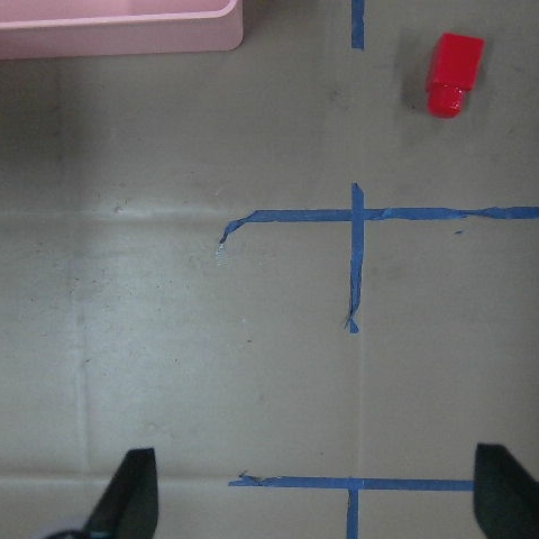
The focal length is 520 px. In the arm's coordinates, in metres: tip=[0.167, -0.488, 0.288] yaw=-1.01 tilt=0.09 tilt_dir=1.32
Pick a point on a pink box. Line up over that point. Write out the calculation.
Pink box: at (82, 39)
Spot straight below the gripper: (309, 319)
Offset right in the image ≈ -0.160 m
Offset up in the image ≈ 0.219 m
Image right, in the arm's axes = (cos(yaw), sin(yaw)) = (cos(-1.01), sin(-1.01)) = (0.532, -0.847)
Image up, in the arm's axes = (-sin(yaw), cos(yaw)) = (0.847, 0.532)
Move = offset right × image right + offset up × image up = -0.160 × (0.532, -0.847) + 0.219 × (0.847, 0.532) = (0.100, 0.252) m
Goal = tip + move = (0.167, -0.488) + (0.100, 0.252) = (0.267, -0.236) m
Distance to move = √(0.100² + 0.252²) = 0.271 m
Lined up to begin with (within 0.02 m)? 0.271 ≥ 0.02, so no
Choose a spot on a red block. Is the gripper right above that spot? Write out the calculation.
Red block: at (454, 72)
Spot straight below the gripper: (309, 319)
Offset right in the image ≈ 0.113 m
Offset up in the image ≈ 0.191 m
Image right, in the arm's axes = (cos(yaw), sin(yaw)) = (cos(-1.01), sin(-1.01)) = (0.532, -0.847)
Image up, in the arm's axes = (-sin(yaw), cos(yaw)) = (0.847, 0.532)
Move = offset right × image right + offset up × image up = 0.113 × (0.532, -0.847) + 0.191 × (0.847, 0.532) = (0.222, 0.006) m
Goal = tip + move = (0.167, -0.488) + (0.222, 0.006) = (0.389, -0.482) m
Distance to move = √(0.222² + 0.006²) = 0.222 m
Lined up (within 0.02 m)? 0.222 ≥ 0.02, so no
